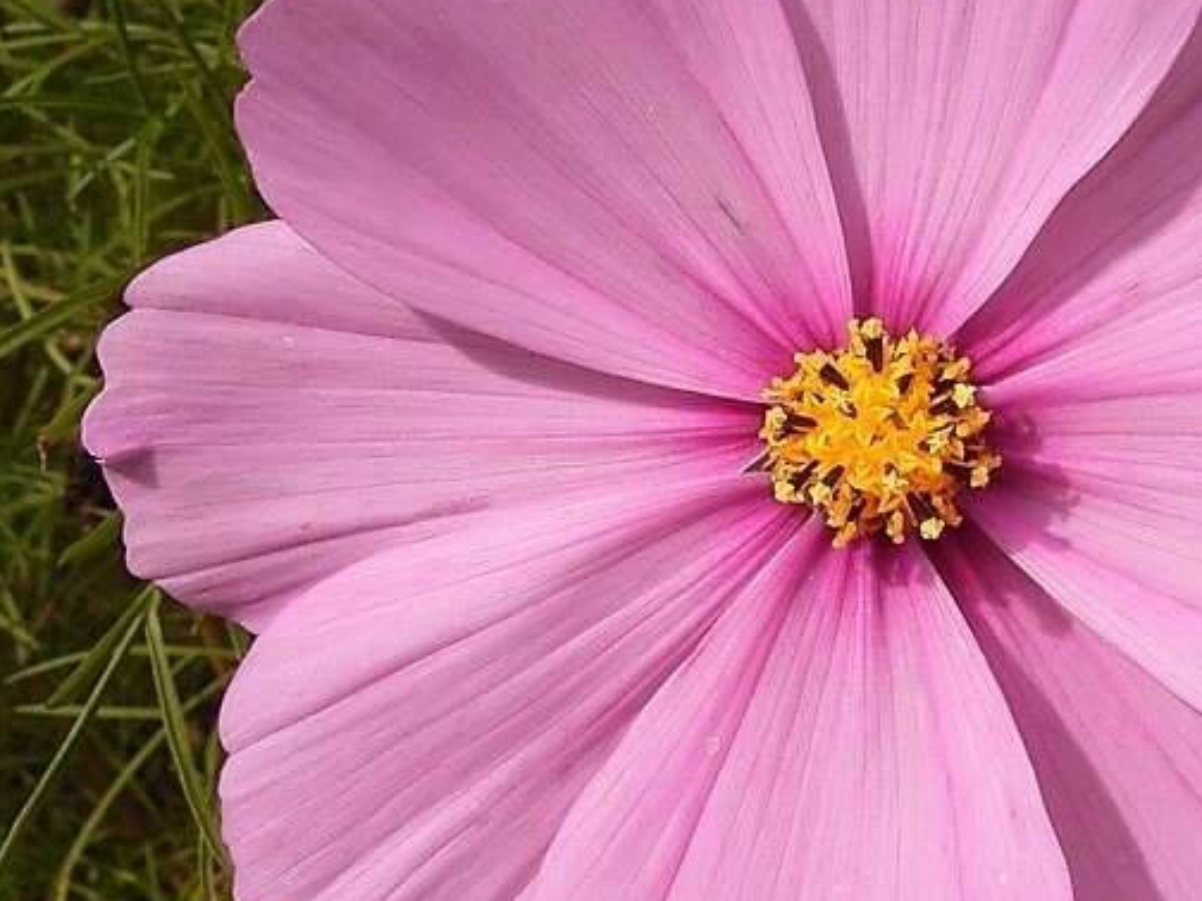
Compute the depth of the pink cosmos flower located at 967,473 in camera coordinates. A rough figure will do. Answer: It's 15 cm away.
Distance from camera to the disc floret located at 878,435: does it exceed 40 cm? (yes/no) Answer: No.
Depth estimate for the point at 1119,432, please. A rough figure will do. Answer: 15 cm.
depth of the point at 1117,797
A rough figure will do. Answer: 15 cm, roughly.
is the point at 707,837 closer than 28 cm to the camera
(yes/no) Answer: Yes.
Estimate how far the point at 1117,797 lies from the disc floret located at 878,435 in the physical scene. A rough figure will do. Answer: approx 2 cm
